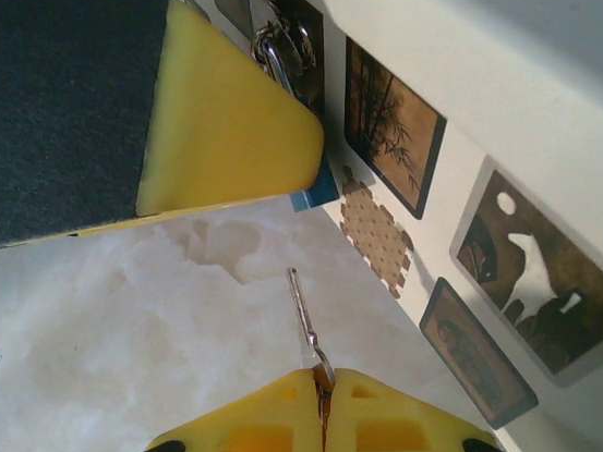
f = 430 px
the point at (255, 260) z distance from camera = 0.195 m
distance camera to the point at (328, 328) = 0.170 m
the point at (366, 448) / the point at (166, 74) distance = 0.069 m
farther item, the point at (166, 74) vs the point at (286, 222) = The point at (286, 222)
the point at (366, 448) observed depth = 0.070 m
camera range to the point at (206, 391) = 0.174 m
